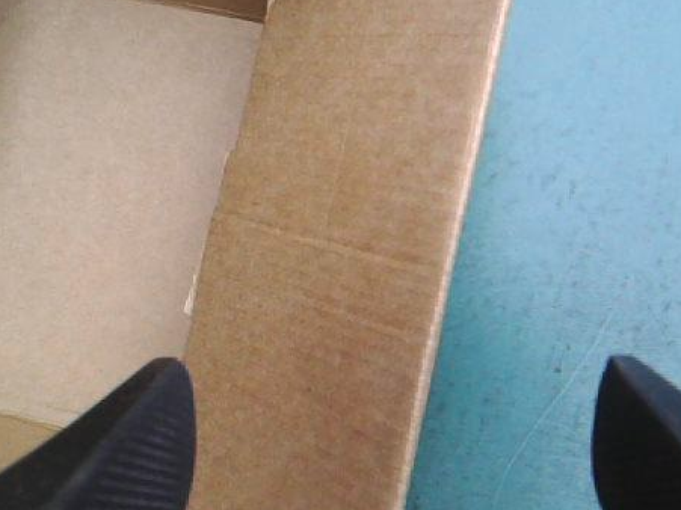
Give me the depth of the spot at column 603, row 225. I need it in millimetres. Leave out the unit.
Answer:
287
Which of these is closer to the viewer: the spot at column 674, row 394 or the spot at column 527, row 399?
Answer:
spot at column 674, row 394
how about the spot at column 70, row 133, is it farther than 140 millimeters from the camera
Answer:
yes
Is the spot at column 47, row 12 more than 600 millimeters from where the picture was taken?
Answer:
no
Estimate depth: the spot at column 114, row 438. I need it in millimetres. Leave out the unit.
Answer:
95
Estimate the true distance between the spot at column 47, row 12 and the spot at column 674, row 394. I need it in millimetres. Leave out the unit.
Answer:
305
